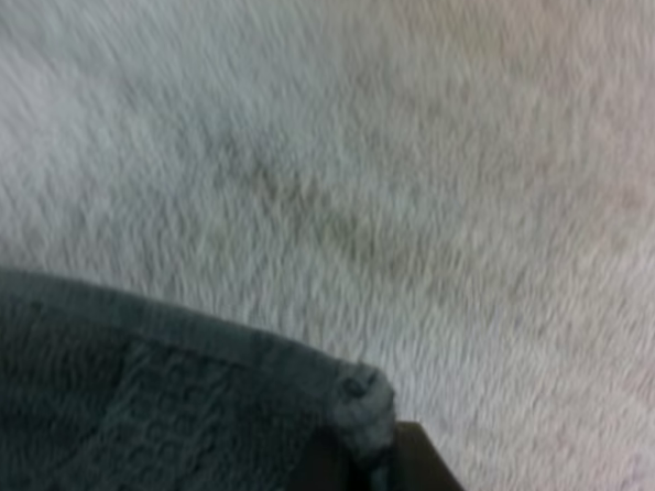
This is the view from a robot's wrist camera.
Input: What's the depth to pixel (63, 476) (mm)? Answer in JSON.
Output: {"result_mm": 143}
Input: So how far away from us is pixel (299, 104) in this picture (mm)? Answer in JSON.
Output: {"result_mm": 161}
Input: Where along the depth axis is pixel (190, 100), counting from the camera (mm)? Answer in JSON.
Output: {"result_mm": 157}
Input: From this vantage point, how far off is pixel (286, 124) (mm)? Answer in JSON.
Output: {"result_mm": 162}
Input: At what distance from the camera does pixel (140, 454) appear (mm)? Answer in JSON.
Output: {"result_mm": 142}
